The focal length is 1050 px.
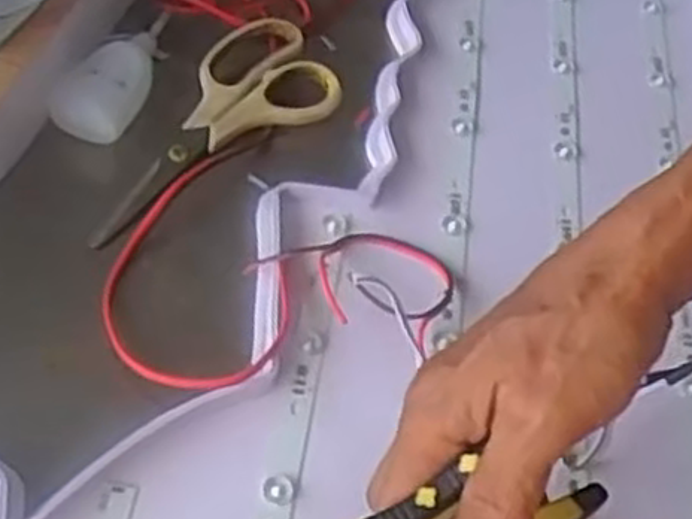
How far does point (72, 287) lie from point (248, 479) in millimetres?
140

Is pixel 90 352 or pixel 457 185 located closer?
pixel 90 352

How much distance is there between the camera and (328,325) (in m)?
0.507

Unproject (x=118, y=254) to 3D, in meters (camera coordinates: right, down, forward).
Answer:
(-0.115, -0.003, 0.527)

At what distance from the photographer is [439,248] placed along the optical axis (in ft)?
1.818

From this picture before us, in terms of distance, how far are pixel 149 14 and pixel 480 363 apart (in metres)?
0.373

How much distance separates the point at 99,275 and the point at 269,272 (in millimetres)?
87

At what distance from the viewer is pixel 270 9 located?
2.114 feet

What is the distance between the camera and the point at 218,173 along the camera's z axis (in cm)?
57.1

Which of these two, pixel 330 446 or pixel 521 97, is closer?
pixel 330 446

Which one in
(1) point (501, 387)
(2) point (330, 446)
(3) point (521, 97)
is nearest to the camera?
(1) point (501, 387)

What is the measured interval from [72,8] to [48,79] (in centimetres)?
4.4

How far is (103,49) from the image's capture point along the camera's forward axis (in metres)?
0.580

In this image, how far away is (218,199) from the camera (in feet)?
1.870

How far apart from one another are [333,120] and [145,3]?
0.454 ft

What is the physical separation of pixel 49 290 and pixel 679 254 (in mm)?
303

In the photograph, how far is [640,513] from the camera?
1.535 ft

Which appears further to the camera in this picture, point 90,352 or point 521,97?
point 521,97

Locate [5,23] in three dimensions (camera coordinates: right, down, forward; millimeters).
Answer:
(-177, -123, 532)

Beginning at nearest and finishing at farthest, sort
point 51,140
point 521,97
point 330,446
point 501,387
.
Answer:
point 501,387 < point 330,446 < point 51,140 < point 521,97

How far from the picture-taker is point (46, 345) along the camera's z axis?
501mm

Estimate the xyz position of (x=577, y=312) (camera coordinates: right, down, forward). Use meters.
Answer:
(0.074, 0.017, 0.341)

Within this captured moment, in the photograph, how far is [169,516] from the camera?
43.5 centimetres
